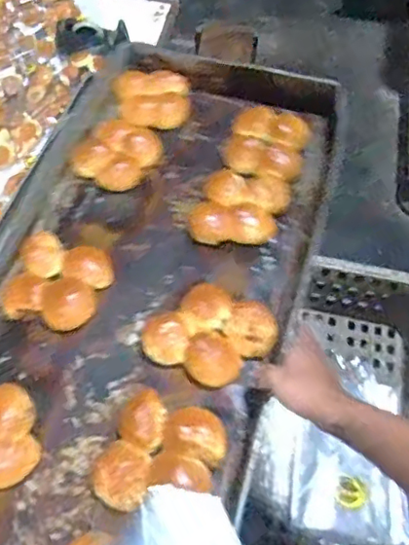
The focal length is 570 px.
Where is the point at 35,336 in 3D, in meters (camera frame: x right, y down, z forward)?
(-0.207, 0.076, 0.707)

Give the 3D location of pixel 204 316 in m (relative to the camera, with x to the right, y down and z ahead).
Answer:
(-0.002, 0.049, 0.686)

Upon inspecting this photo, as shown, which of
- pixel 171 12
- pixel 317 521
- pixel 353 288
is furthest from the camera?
pixel 171 12

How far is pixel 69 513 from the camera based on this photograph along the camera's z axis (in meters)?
0.640

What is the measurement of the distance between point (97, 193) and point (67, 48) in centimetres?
88.3

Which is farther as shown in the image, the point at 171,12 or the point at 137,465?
the point at 171,12

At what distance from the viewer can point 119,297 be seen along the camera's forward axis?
0.728 metres

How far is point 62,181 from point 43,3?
1.022 metres

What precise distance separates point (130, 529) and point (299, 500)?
0.391m

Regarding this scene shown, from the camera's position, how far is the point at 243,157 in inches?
31.65

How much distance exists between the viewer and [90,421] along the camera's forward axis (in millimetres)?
671

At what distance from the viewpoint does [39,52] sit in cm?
150.9

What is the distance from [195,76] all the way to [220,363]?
47.4cm

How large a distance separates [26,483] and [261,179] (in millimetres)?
461

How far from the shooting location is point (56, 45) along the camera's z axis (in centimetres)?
152.5

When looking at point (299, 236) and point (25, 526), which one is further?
point (299, 236)

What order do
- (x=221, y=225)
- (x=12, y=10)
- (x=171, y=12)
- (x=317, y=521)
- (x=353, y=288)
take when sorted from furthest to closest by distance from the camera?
(x=171, y=12) > (x=12, y=10) > (x=353, y=288) > (x=317, y=521) > (x=221, y=225)

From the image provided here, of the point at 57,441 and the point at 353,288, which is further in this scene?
the point at 353,288

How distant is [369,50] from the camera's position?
77.26 inches

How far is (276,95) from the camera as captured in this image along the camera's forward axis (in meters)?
0.845

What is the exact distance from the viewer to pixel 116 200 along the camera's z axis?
803mm

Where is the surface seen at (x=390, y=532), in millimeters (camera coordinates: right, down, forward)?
(239, 331, 819)

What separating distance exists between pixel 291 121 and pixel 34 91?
2.836 feet
